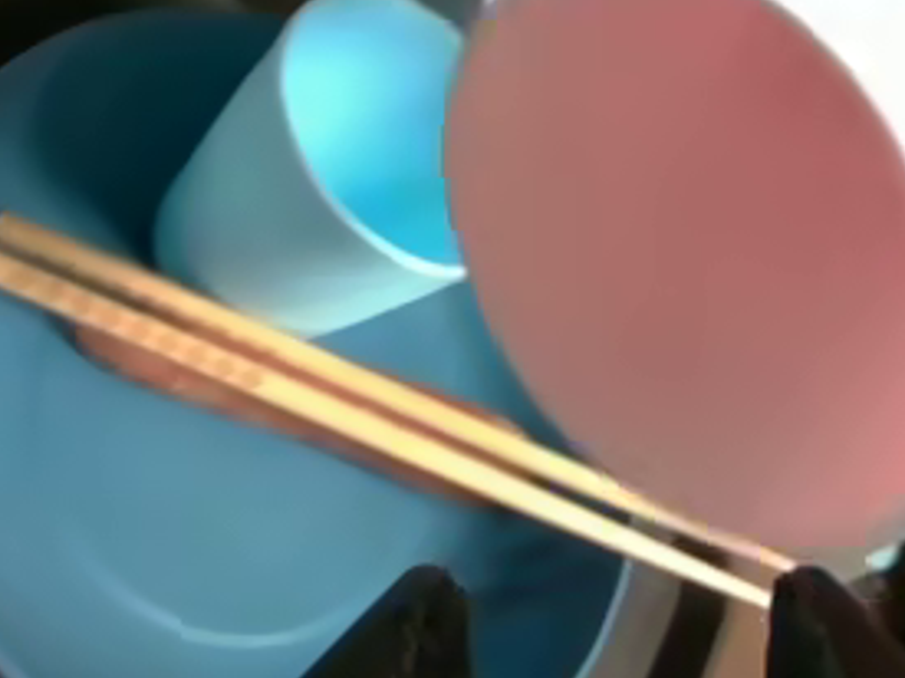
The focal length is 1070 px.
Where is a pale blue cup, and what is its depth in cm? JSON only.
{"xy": [307, 228], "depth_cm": 23.8}
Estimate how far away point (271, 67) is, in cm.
23.6
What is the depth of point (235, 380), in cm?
26.1
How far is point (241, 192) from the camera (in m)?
0.247
